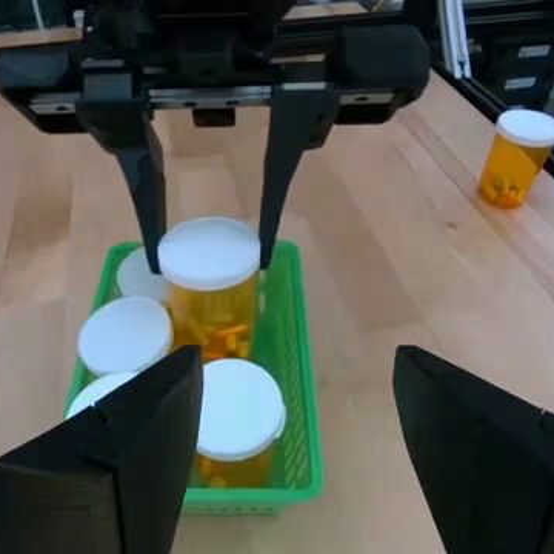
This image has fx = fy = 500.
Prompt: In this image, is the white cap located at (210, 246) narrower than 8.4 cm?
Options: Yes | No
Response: Yes

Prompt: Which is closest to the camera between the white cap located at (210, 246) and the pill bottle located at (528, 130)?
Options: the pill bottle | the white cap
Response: the white cap

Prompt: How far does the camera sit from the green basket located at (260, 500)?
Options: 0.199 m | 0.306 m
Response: 0.199 m

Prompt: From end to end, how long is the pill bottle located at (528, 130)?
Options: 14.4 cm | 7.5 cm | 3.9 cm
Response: 7.5 cm

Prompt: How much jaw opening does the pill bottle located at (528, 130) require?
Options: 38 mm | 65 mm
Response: 38 mm

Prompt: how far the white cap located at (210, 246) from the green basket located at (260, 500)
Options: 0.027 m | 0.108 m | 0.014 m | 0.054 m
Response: 0.108 m

